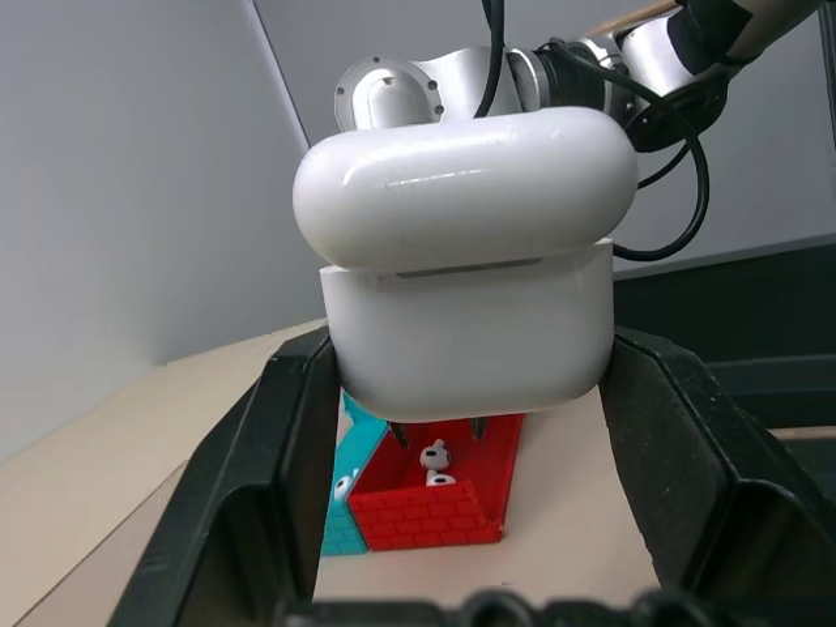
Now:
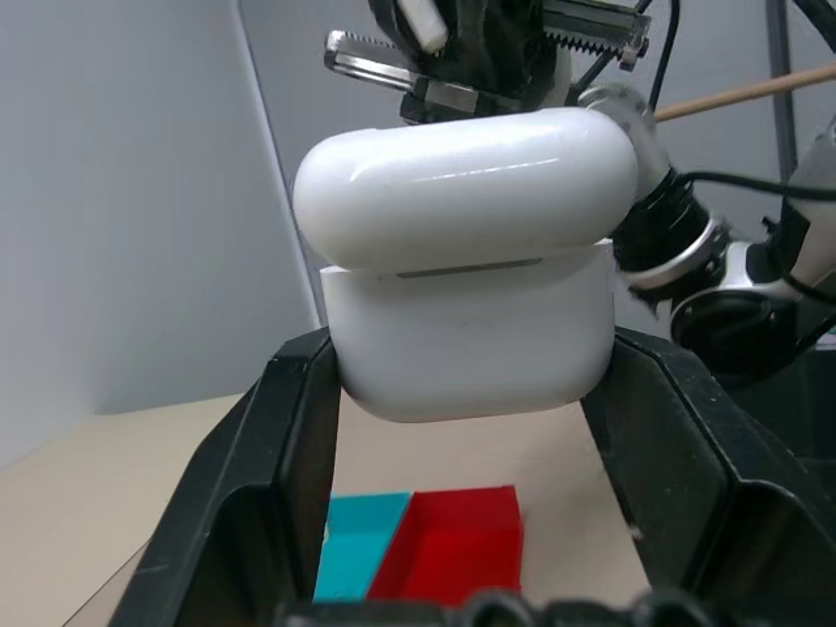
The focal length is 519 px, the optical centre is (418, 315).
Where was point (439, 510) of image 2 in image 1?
hidden
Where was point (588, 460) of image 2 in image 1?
hidden
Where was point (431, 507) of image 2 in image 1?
hidden
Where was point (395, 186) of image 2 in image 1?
moved
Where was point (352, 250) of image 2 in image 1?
on the gripper
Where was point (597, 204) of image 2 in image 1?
on the gripper
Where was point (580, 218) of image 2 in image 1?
on the gripper
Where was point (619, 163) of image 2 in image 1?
on the gripper
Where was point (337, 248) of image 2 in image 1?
on the gripper
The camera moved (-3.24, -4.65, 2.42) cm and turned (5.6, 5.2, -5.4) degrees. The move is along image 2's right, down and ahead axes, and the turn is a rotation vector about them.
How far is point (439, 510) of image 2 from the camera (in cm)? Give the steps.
In image 1: hidden, so can't triangulate
Depth by eye ≈ 34.1 cm
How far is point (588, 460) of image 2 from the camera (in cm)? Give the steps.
In image 1: hidden, so can't triangulate
Depth by eye ≈ 39.5 cm
